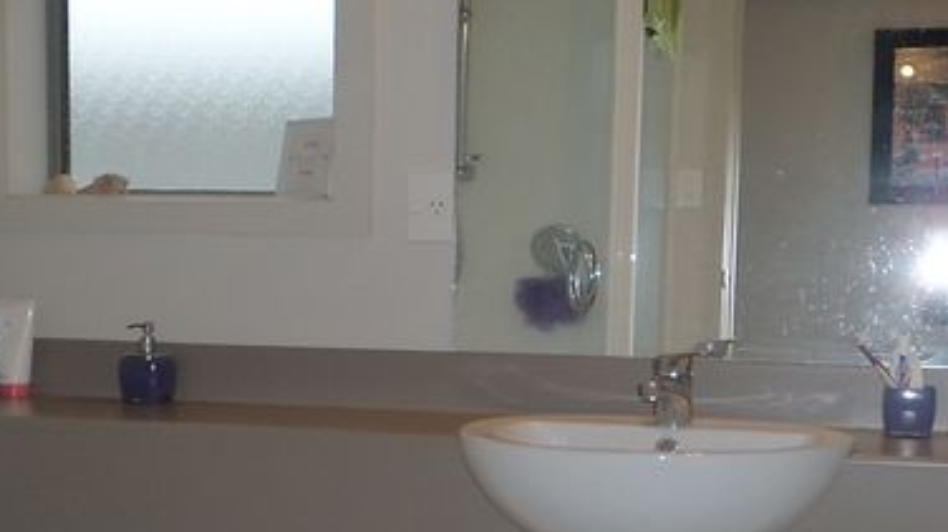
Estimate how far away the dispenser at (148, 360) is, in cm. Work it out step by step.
Edges: (147, 320), (147, 406)
Actual size ≈ 15.6 cm
Size in pixels = 406 - 320 = 86 px
Focal length ≈ 1400 px
Distance = focal length · actual size / size in pixels = 1400 · 15.6 / 86 = 254.0 cm
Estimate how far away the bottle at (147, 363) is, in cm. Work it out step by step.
Edges: (147, 320), (147, 407)
Actual size ≈ 15.7 cm
Size in pixels = 407 - 320 = 87 px
Distance = focal length · actual size / size in pixels = 1400 · 15.7 / 87 = 252.6 cm
